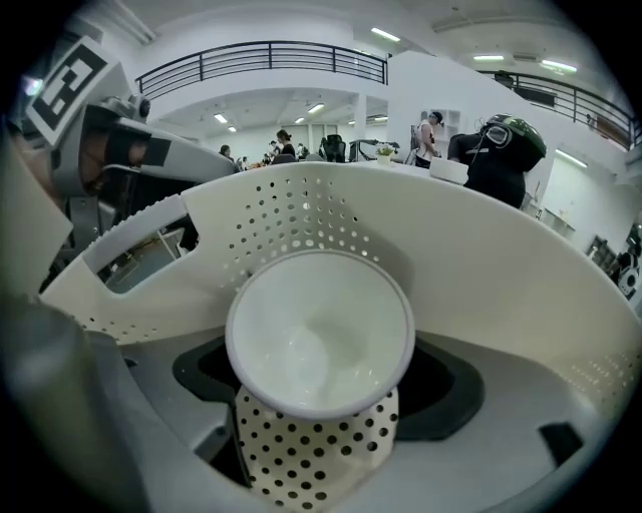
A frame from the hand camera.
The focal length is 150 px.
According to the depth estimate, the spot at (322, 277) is 0.103 m from the camera.
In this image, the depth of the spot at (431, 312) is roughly 0.085 m.
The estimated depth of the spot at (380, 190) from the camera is 0.081 m.
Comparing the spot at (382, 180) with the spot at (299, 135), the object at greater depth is the spot at (299, 135).
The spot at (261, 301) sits 0.090 m from the camera.
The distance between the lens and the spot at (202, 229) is 0.079 m.
